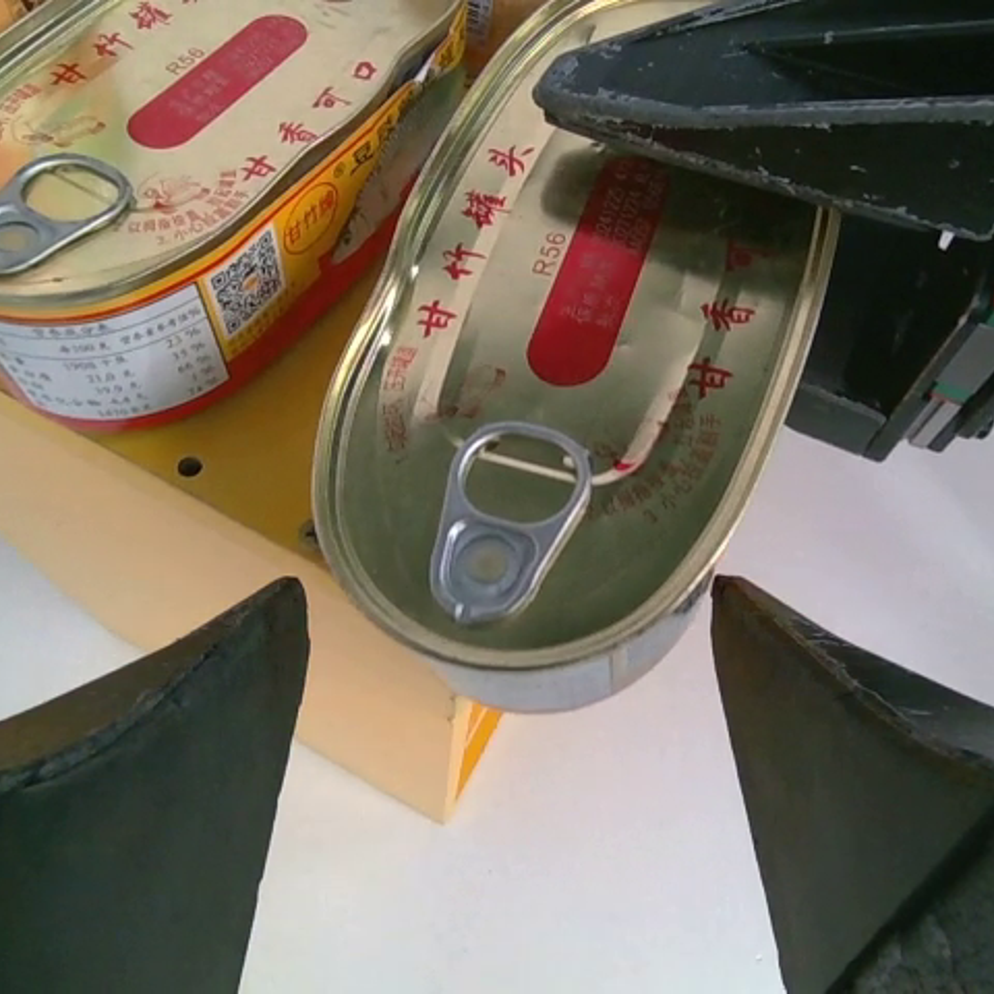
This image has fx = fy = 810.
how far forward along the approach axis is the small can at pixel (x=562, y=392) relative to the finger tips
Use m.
~0.015m
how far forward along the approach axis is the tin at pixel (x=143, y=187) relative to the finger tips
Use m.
~0.061m
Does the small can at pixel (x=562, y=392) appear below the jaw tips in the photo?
no
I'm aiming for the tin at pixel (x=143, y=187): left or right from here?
left
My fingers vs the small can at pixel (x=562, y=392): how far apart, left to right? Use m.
right: 0.009m
